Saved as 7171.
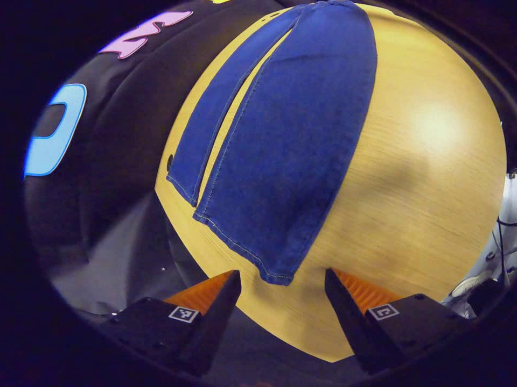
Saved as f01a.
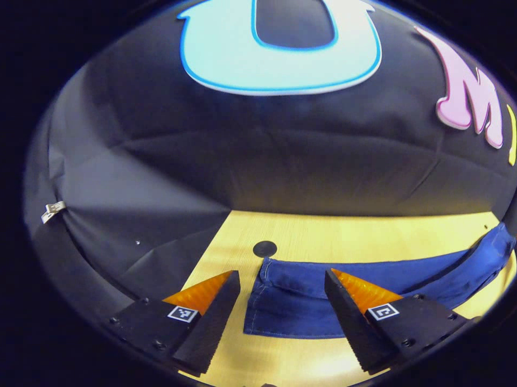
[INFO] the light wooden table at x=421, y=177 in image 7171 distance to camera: 0.085 m
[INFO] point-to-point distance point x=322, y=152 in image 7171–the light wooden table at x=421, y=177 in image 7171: 0.092 m
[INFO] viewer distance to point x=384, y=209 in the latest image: 0.339 m
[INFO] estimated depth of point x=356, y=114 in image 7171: 0.122 m
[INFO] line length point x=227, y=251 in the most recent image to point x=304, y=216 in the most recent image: 0.213 m
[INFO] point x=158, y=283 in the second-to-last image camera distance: 0.524 m
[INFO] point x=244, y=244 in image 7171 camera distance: 0.207 m
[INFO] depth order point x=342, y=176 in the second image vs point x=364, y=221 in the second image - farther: Point x=364, y=221 in the second image
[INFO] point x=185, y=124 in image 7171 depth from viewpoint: 0.434 m
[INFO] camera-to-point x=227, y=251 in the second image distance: 0.351 m
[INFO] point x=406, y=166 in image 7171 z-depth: 0.095 m
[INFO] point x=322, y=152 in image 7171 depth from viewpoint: 0.145 m
